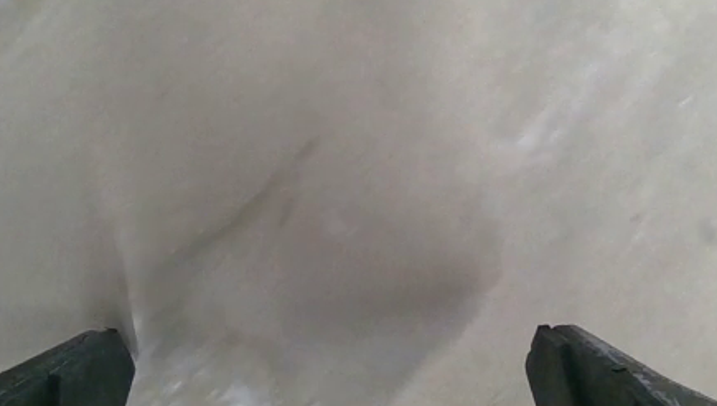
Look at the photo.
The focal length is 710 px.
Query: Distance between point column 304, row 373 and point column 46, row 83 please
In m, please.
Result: Around 0.082m.
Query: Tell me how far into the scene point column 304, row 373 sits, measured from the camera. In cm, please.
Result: Around 16.1cm.
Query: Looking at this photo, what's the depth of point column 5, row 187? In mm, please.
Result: Around 137mm.
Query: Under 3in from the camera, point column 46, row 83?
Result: No.
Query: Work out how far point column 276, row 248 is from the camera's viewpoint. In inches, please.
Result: Around 6.0in.
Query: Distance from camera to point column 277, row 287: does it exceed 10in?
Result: No.
